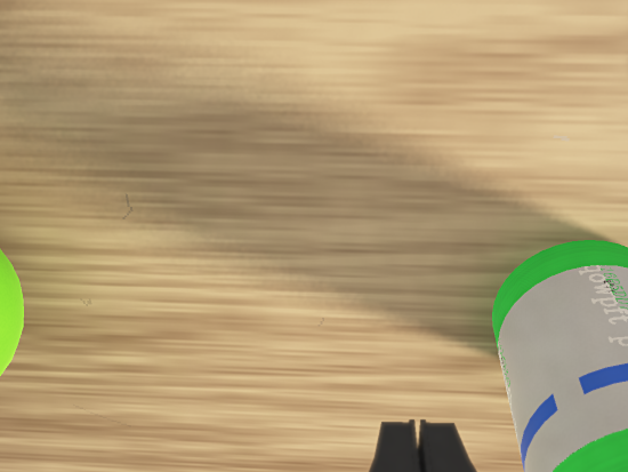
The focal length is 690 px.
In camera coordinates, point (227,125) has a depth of twenty-one centimetres.
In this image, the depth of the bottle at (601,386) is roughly sixteen centimetres.
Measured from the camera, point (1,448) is twenty-nine centimetres away.
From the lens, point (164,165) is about twenty-one centimetres away.
